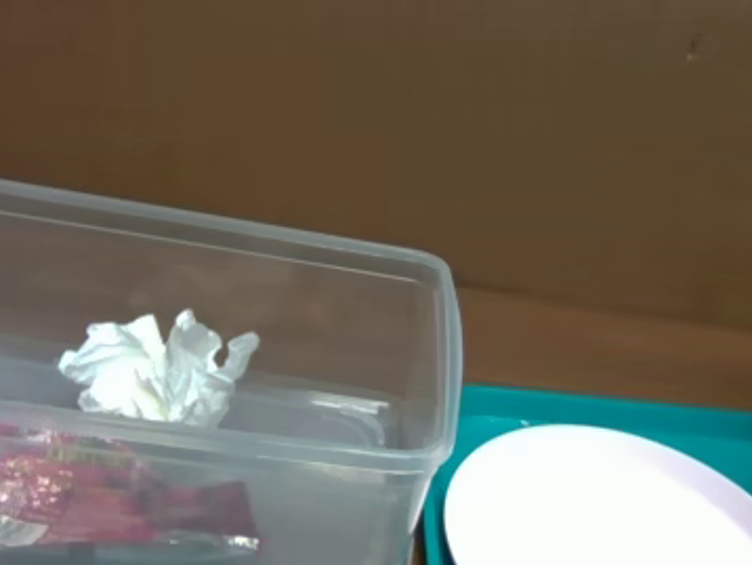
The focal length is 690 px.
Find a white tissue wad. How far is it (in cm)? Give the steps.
Location: (150, 379)
Edges: (65, 351), (242, 374)
Size in pixels = √((242 - 65)² + (374 - 351)²) = 178 px
True size ≈ 8.9 cm
Distance = focal length · true size / size in pixels = 690 · 8.9 / 178 = 34.5 cm
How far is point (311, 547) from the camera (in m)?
0.26
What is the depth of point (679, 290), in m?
0.64
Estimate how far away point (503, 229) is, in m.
0.60
